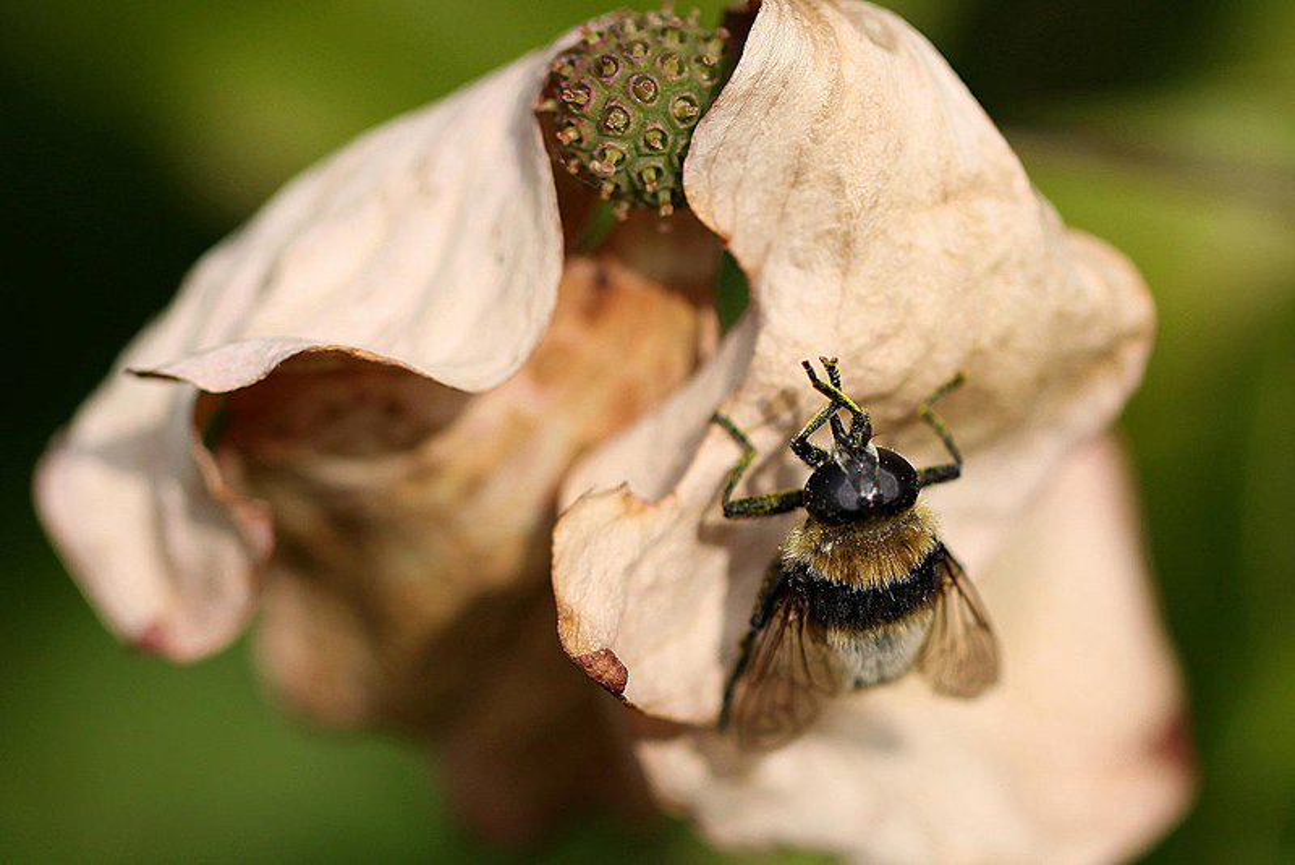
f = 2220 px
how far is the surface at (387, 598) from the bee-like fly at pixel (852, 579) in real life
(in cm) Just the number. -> 2.3
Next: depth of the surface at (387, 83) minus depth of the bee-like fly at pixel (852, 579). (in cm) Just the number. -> 3.5
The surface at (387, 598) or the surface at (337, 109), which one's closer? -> surface at (387, 598)
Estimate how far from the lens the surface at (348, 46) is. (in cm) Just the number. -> 12.9
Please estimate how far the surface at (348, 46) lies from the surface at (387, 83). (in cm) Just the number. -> 0.3
